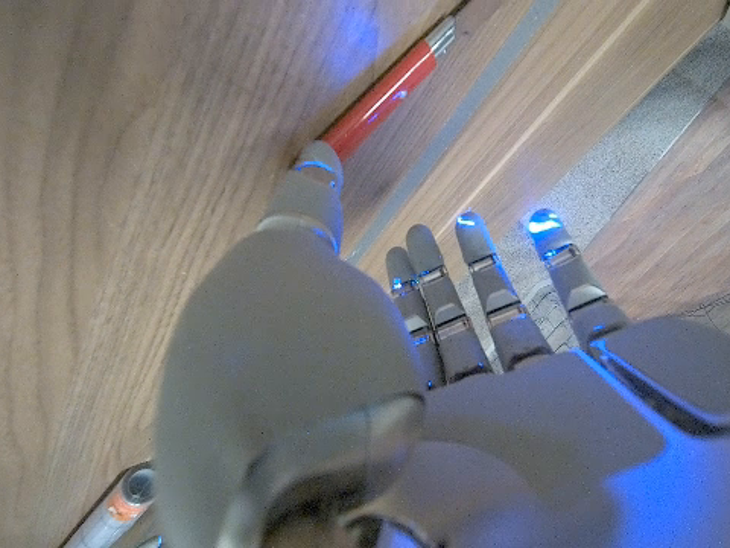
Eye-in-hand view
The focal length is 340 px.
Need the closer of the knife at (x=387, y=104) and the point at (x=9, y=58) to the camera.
The point at (x=9, y=58), I think.
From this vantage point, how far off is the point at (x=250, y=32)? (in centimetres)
Around 12.4 centimetres.
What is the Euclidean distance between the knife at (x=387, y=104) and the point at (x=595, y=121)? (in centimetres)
roughly 30.4 centimetres
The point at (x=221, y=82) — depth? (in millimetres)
I'd say 130 millimetres.
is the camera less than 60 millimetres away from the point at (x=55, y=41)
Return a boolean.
False
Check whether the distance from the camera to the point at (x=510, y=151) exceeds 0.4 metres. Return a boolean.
False
